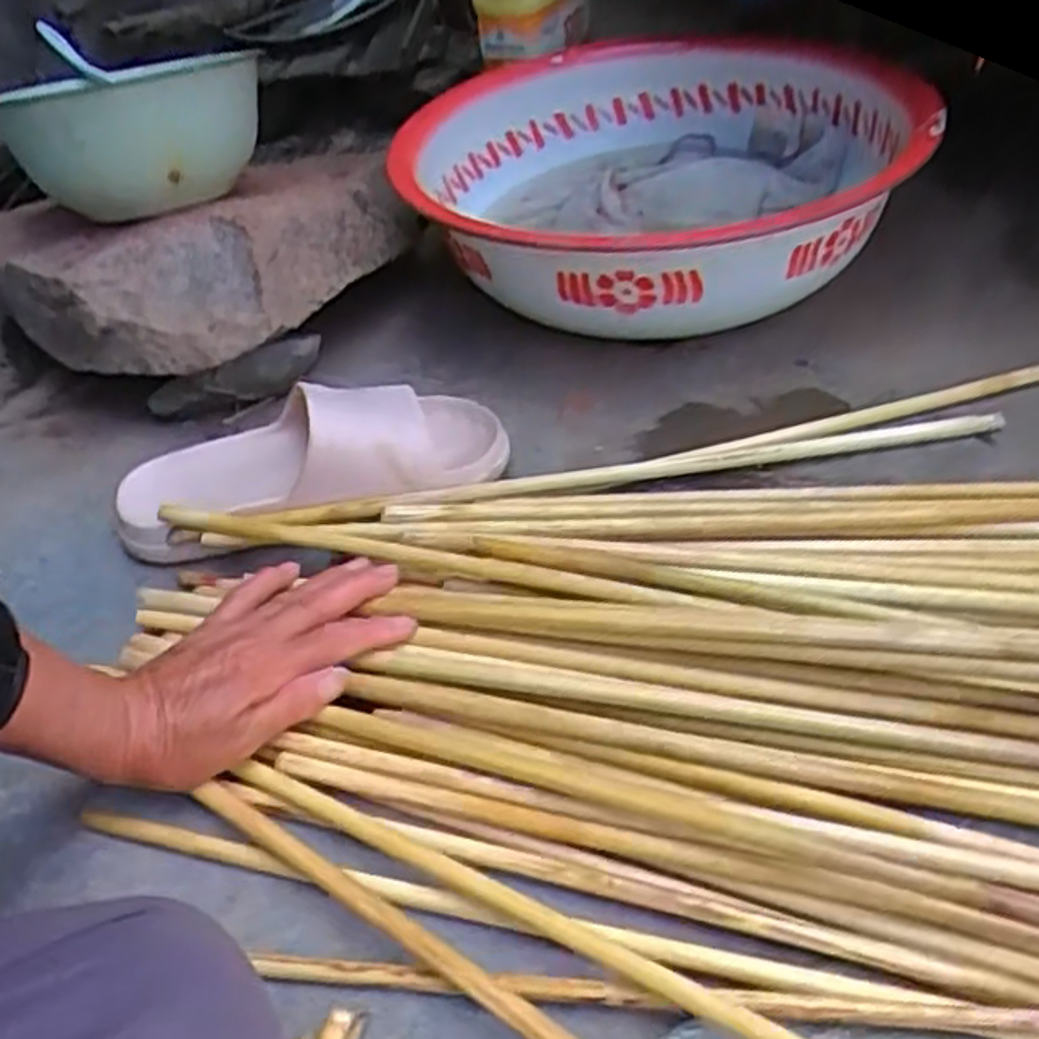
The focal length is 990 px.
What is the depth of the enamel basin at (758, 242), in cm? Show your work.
Opposite edges: (386, 151), (937, 148)
Real span ~ 42.7 cm
Apparent span = sqrt((937 - 386)**2 + (151 - 148)**2) = 551 px
Depth = focal length * real span / apparent span = 990 * 42.7 / 551 = 76.7 cm
